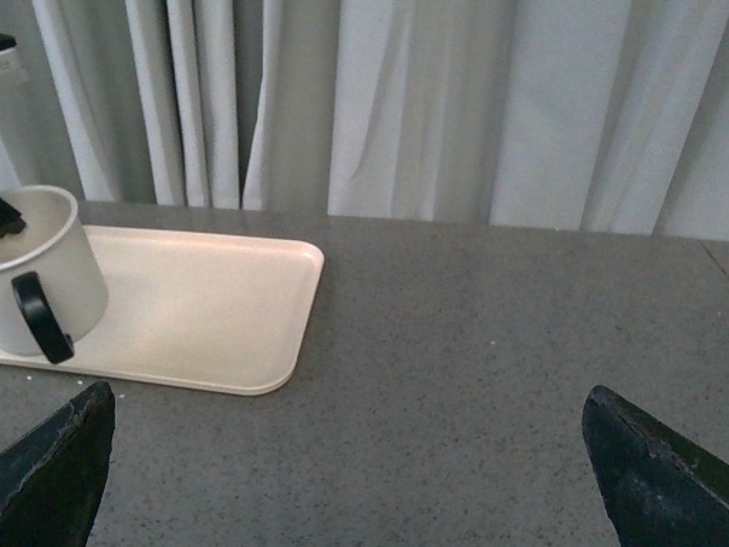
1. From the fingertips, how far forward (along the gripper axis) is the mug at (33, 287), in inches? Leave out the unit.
9.6
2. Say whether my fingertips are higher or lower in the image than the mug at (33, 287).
lower
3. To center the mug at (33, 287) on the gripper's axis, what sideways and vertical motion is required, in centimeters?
left: 18.8, then down: 12.6
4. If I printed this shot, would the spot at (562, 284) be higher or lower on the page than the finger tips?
higher
